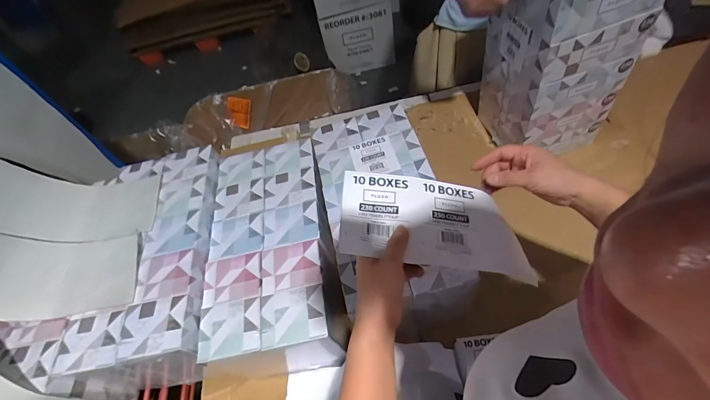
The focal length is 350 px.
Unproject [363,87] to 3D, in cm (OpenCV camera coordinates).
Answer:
(5.3, -70.9, 219.0)

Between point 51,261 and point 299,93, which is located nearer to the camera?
point 51,261

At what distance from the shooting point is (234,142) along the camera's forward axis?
3.588 ft

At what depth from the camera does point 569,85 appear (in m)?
0.654

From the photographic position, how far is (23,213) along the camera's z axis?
622mm

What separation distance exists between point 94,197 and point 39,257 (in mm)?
144

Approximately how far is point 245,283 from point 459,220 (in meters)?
0.366

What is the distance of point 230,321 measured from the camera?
0.547 meters

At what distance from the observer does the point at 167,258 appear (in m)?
0.593

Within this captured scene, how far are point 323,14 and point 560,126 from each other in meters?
1.727

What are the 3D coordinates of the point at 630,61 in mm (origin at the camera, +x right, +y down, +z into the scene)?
(513, -258, 646)

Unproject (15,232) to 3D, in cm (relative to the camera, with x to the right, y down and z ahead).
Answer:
(-58.8, 5.7, 60.0)

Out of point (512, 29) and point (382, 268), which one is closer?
point (382, 268)

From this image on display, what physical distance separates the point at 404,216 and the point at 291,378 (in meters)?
0.446

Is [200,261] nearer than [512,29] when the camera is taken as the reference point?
Yes

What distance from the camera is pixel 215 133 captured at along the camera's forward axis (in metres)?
1.447

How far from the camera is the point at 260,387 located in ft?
2.228

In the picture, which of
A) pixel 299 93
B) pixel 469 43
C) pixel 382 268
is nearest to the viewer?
pixel 382 268

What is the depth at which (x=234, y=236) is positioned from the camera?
25.10 inches

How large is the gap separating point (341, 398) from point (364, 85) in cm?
208.6

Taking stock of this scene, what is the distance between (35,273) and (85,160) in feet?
1.154

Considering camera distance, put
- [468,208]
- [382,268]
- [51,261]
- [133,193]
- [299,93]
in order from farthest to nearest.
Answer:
[299,93] > [133,193] > [51,261] > [468,208] > [382,268]

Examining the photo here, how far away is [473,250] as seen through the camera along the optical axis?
0.401 metres
